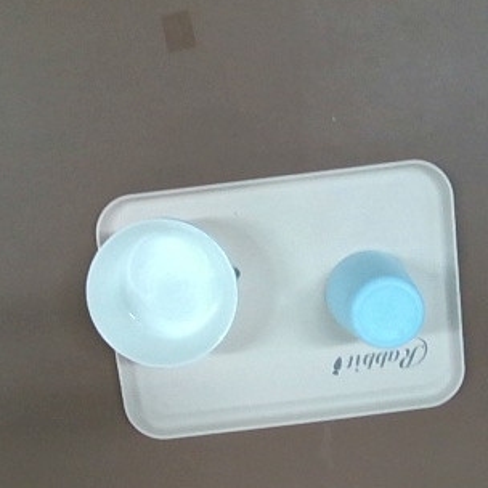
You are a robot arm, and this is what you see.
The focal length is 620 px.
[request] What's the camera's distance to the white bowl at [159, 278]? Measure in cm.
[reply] 52.8 cm
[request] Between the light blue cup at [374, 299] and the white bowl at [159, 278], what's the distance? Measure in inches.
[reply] 7.2 in
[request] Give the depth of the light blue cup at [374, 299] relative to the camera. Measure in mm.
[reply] 458 mm
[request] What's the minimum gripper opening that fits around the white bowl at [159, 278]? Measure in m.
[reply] 0.119 m
